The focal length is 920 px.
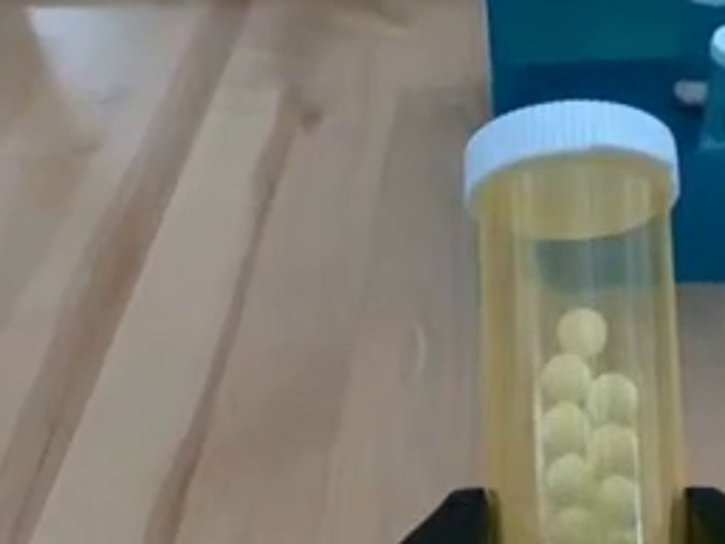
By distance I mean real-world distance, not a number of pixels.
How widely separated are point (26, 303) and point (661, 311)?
0.331m

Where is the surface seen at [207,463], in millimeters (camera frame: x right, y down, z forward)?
(-51, 65, 314)

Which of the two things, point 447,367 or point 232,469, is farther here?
point 447,367

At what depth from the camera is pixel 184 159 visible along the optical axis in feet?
1.468

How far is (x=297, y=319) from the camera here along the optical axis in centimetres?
35.9

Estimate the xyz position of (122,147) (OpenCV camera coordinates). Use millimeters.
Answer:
(-111, -57, 461)

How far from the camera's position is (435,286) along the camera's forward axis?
36.3cm

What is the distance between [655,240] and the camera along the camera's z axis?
0.104 m

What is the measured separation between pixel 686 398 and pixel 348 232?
159 mm

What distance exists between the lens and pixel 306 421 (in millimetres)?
321

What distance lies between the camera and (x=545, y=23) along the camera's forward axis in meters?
0.455

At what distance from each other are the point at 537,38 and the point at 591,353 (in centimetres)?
38.8

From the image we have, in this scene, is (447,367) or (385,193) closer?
(447,367)

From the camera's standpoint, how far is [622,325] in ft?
0.325

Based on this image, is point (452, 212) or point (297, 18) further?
point (297, 18)

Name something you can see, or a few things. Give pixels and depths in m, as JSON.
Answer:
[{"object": "blue bin", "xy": [630, 52], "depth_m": 0.456}]

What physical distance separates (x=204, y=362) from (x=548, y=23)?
0.791 ft

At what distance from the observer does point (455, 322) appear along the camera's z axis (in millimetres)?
348
